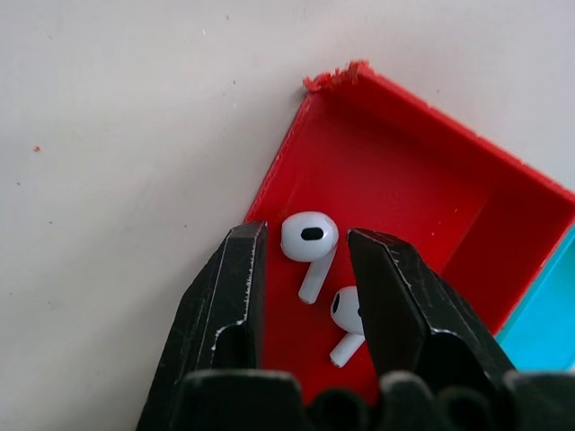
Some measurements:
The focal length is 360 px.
### Give a pixel on the red tray, and its distance along the optical axis in centimeters. Answer in JSON.
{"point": [422, 188], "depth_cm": 10}

